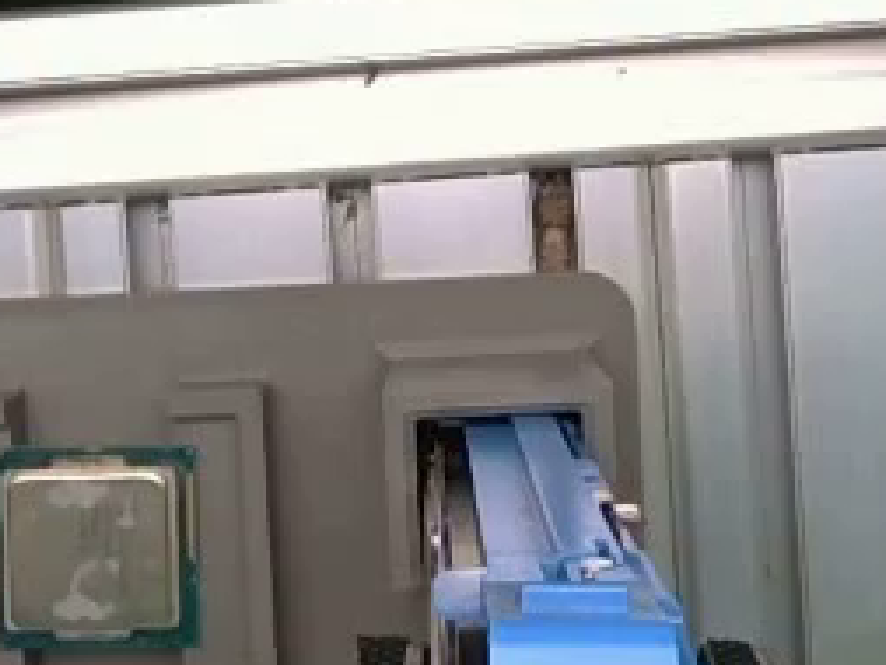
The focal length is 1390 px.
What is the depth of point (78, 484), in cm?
25.4
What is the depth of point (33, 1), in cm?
110.0
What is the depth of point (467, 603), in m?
0.146
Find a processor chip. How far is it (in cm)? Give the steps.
Pixel: (92, 519)
Endpoints: (96, 449), (96, 642)
Size in the image = 642 - 449 = 193 px
Real size ≈ 3.6 cm
Depth = focal length * real size / size in the image = 1390 * 3.6 / 193 = 25.9 cm
